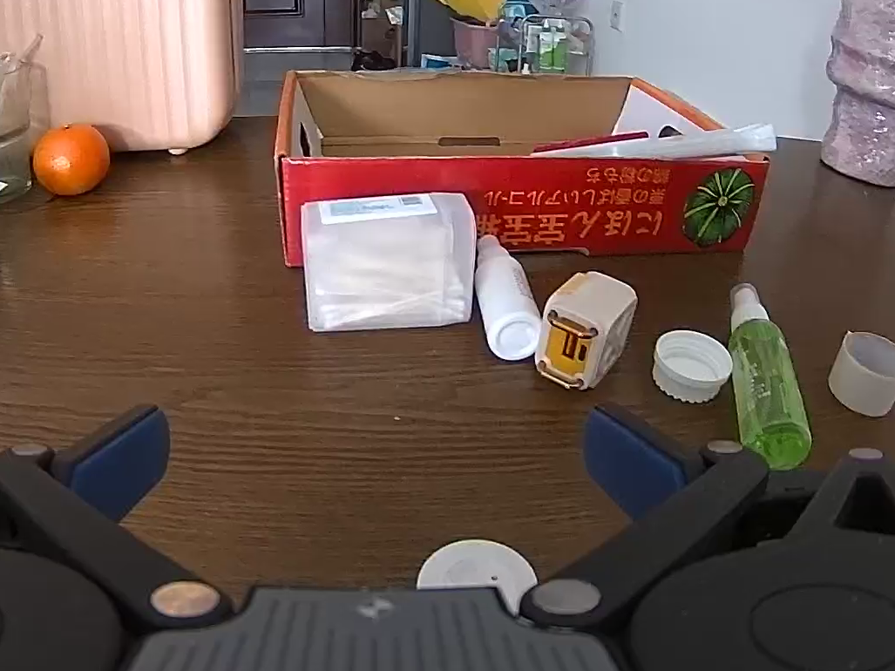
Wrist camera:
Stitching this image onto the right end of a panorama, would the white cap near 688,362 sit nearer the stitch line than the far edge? no
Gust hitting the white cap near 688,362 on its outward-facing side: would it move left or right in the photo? left
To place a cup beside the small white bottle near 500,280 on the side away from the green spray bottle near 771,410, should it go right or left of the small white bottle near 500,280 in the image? left
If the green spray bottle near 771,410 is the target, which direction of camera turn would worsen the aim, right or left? left
